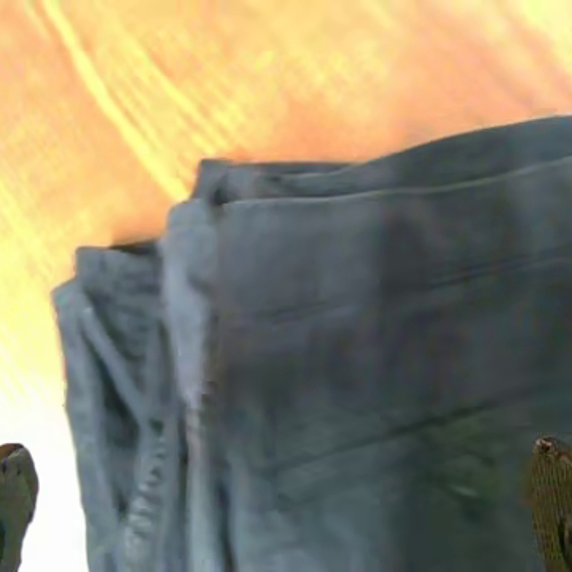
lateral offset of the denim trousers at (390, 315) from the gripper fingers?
57 millimetres right
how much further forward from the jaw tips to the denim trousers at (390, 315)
165 millimetres
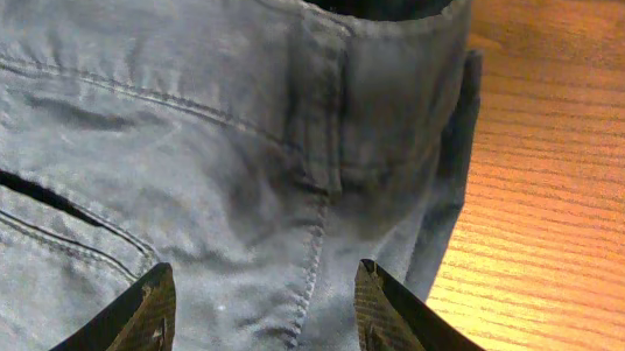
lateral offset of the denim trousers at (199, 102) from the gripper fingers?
22 millimetres left
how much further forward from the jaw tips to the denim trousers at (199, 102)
58 millimetres
